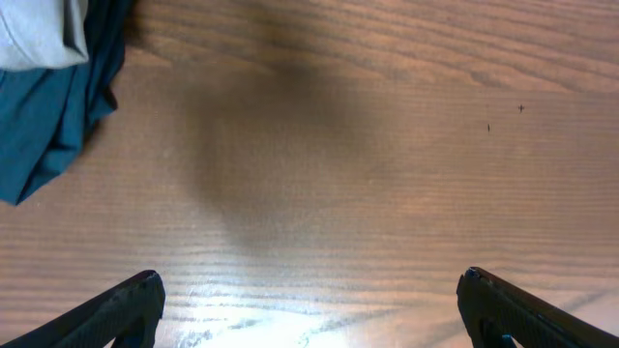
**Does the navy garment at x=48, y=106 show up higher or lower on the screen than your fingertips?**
higher

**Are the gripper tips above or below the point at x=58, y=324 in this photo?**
above

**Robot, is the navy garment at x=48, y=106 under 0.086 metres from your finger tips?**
no

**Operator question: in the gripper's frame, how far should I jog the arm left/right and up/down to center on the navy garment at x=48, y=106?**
0.146 metres left, 0.030 metres up

